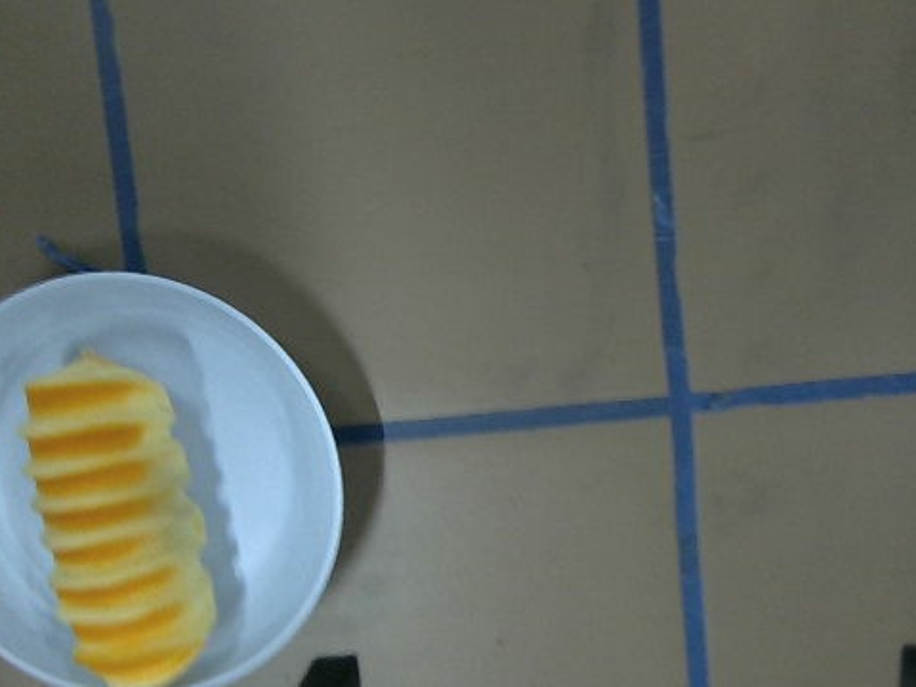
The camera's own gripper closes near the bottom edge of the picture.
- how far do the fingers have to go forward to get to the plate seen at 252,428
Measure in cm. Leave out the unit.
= 28.7
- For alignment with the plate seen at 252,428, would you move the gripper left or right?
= left
